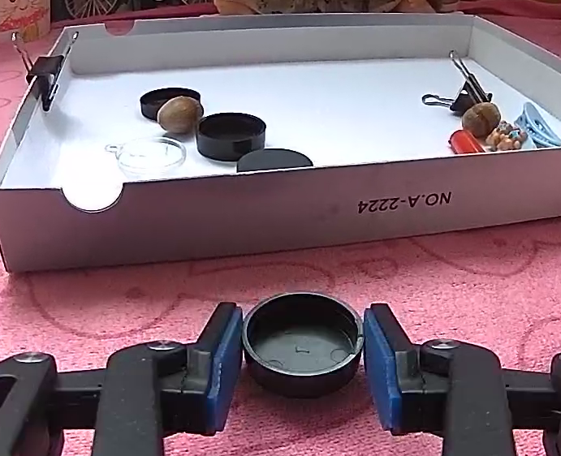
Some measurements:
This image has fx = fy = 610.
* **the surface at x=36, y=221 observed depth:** 19.6 cm
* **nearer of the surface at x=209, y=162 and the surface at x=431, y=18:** The surface at x=209, y=162
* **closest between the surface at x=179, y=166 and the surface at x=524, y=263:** The surface at x=524, y=263
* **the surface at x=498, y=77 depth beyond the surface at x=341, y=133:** 8.5 cm
